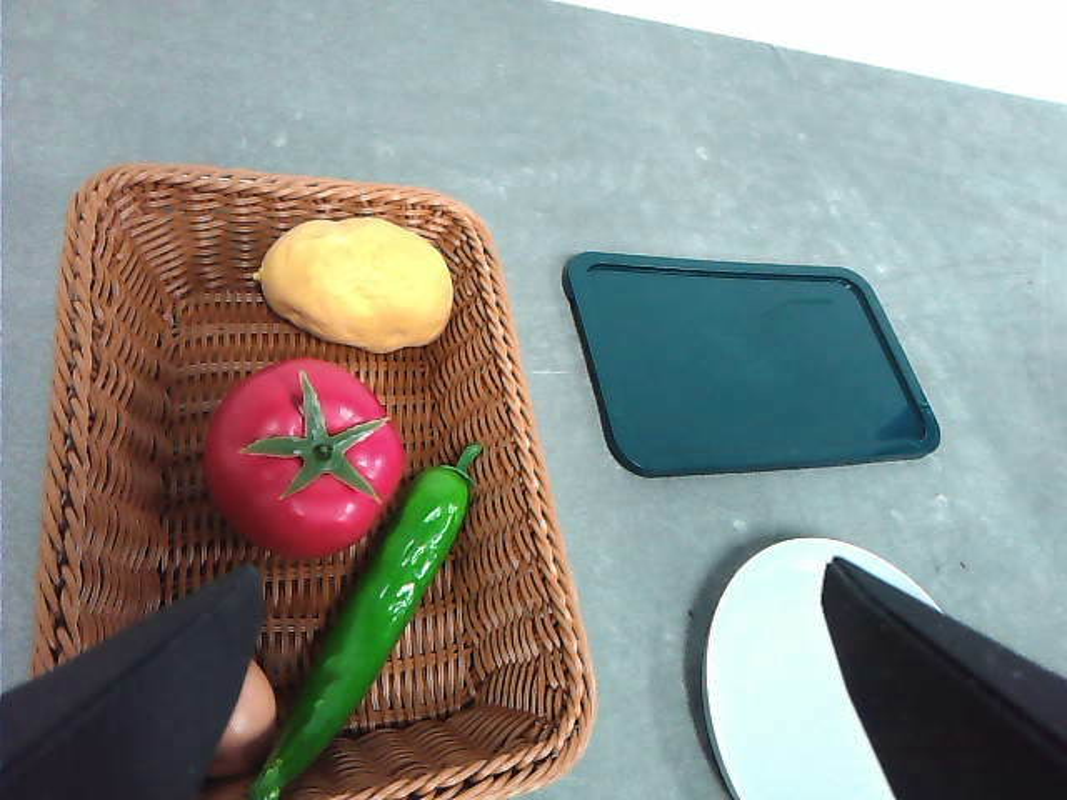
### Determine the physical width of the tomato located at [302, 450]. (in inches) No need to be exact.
3 inches

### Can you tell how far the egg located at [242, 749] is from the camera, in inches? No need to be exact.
11 inches

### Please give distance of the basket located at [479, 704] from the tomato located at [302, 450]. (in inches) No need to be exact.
5 inches

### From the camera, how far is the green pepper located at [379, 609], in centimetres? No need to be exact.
32 centimetres

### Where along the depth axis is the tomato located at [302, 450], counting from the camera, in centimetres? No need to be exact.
29 centimetres

